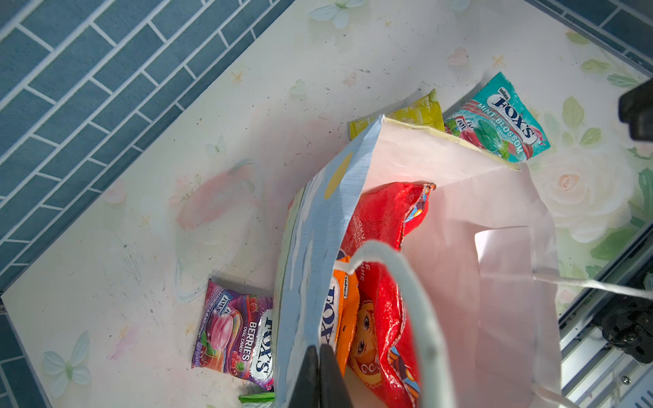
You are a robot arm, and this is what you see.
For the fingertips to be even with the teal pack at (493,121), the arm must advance 12.7 inches.
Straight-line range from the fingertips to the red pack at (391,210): 4.8 inches.
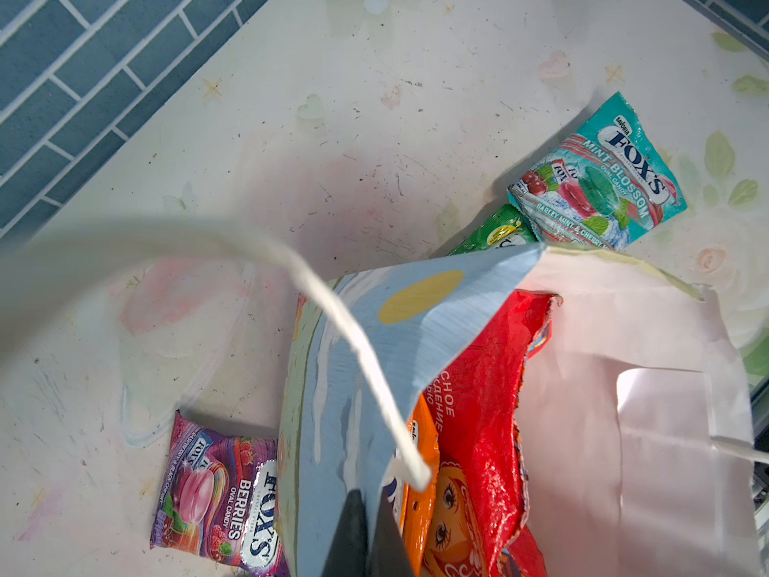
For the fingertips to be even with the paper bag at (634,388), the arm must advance 3.2 inches.
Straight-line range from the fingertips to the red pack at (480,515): 4.6 inches.
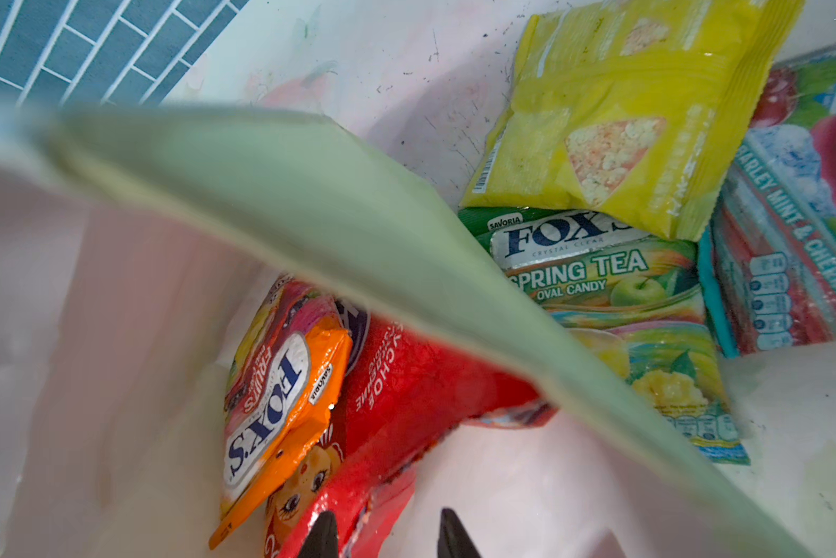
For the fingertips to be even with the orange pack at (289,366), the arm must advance 3.9 inches.
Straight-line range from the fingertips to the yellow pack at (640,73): 9.1 inches.
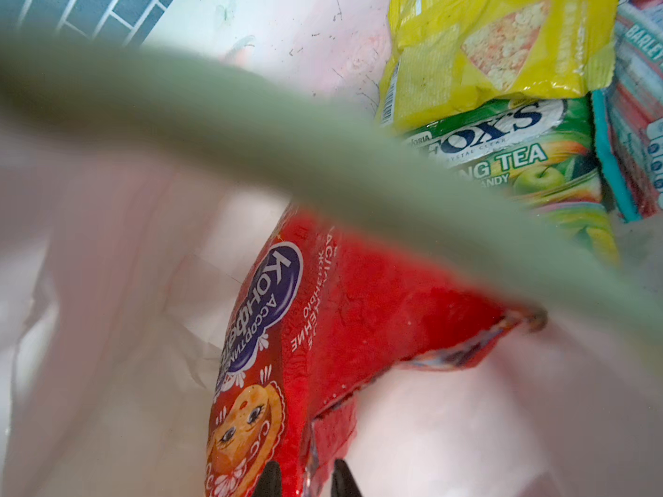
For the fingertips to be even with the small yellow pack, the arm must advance 6.6 inches.
